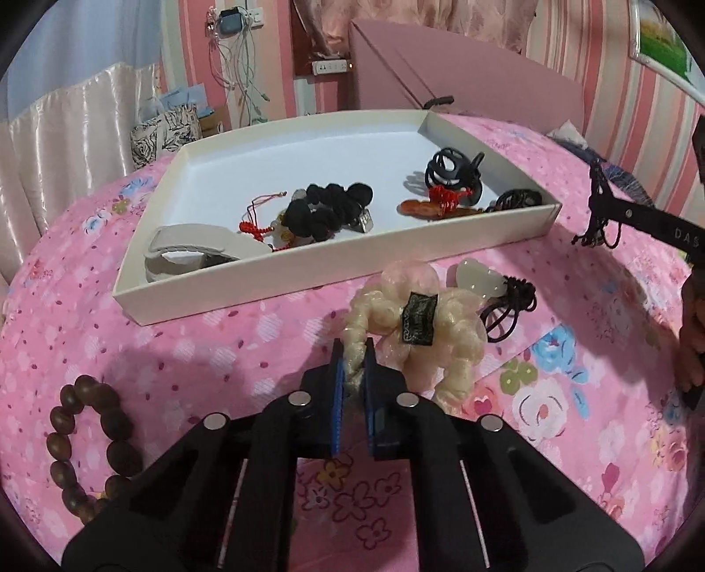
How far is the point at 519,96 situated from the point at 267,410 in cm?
174.4

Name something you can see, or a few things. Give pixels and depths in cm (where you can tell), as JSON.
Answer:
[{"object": "pink striped wall", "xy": [568, 53]}, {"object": "white power strip", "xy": [328, 67], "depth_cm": 84.6}, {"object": "floral bag", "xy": [165, 131], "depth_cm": 51.6}]

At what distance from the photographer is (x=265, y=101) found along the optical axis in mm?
889

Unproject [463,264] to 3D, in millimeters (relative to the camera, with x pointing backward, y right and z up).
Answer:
(-160, 70, 11)

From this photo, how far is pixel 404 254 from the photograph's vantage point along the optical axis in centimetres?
15.3

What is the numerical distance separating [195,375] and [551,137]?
1949 millimetres

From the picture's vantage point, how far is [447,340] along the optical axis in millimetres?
104

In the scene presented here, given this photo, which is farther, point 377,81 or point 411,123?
point 377,81

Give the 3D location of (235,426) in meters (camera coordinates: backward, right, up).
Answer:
(-0.067, -0.034, -0.043)

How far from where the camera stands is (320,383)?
8.8cm

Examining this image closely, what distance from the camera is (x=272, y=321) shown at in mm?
139

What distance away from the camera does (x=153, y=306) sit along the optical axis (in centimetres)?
12.5

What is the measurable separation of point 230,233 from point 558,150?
1.848 feet

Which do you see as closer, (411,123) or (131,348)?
(131,348)

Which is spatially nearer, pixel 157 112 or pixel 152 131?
pixel 152 131

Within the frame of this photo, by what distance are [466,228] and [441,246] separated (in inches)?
0.77

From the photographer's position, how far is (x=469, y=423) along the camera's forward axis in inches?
2.71

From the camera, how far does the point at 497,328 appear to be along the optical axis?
133 mm
